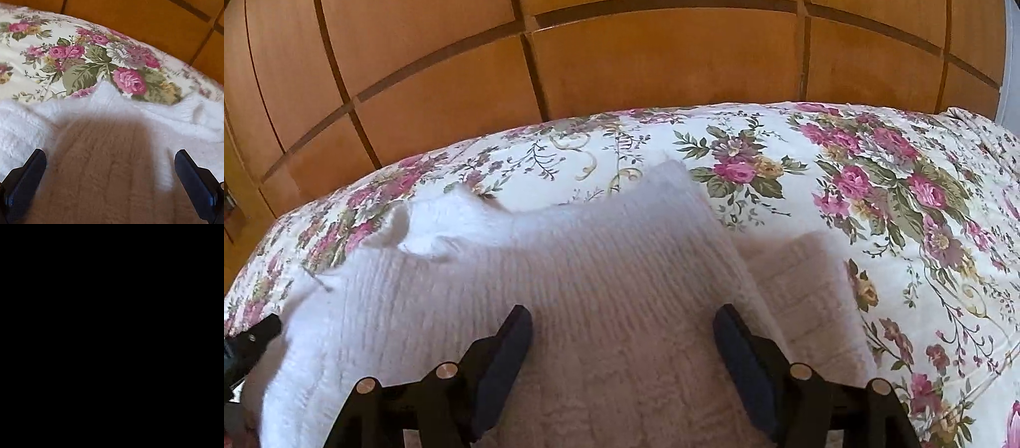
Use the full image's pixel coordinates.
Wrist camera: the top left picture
[request] Work out how far the white knitted garment at <199, 141> is from the camera's viewpoint.
[reply] 17.6 centimeters
[request] Could you work out the distance between the spot at pixel <167, 50> and the white knitted garment at <199, 141>?
[reply] 34.2 centimeters
[request] Tell me how far into the scene the spot at pixel <167, 50> sits, measured from the camera.
[reply] 44.1 centimeters
[request] Which would the camera see as farther away: the spot at pixel <189, 26> or the spot at pixel <149, 79>?
[reply] the spot at pixel <189, 26>
[request] How far from the camera would you say the spot at pixel <39, 164> is?
[reply] 9.7 centimeters
[request] camera to the spot at pixel <109, 50> distance pls
[reply] 27.2 centimeters
[request] From the camera, how far is the spot at pixel <58, 127>?
[reply] 13.5 centimeters
